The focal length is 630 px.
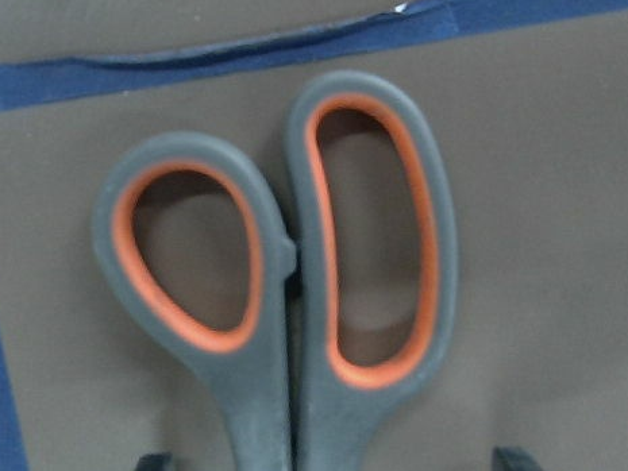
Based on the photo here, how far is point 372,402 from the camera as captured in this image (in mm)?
142

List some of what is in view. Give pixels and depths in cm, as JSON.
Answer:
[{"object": "scissors", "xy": [322, 404], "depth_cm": 14.1}]

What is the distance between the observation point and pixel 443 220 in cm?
14.4

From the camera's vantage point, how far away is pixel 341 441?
14.3 centimetres

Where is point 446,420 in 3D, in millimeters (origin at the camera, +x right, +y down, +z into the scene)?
(32, 45, 153)

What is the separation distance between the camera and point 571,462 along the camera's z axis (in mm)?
156

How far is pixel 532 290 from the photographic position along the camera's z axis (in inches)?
5.94

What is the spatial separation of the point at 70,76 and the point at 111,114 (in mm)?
12

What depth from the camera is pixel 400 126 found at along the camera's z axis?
0.14 m

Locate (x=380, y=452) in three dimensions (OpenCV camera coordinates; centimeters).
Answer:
(1.6, 5.3, 15.2)

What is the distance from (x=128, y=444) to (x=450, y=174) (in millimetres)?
99

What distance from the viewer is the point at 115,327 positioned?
5.71 inches

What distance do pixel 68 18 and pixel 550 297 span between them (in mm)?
128

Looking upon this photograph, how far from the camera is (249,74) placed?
14.2 centimetres

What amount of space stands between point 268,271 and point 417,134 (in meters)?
0.05
